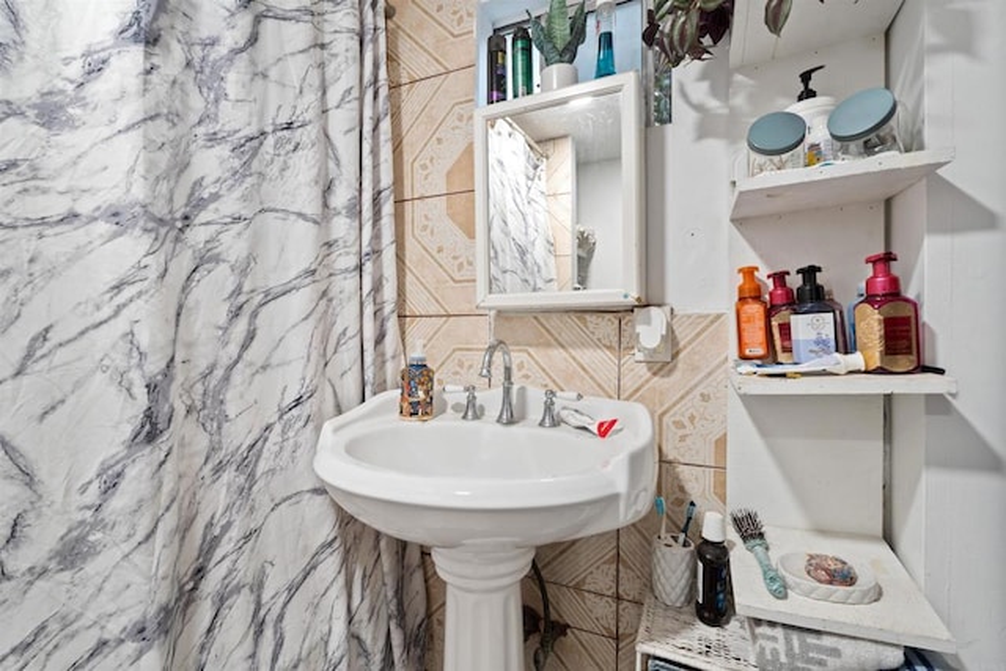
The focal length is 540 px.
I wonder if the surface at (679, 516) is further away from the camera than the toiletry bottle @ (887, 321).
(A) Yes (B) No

A

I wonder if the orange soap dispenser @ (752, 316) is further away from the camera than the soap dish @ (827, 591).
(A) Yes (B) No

A

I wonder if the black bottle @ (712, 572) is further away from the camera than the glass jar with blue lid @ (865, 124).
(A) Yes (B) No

A

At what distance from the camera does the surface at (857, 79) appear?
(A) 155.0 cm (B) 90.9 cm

B

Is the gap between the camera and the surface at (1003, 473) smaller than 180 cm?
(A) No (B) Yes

B

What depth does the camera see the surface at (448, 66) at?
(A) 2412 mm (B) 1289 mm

B

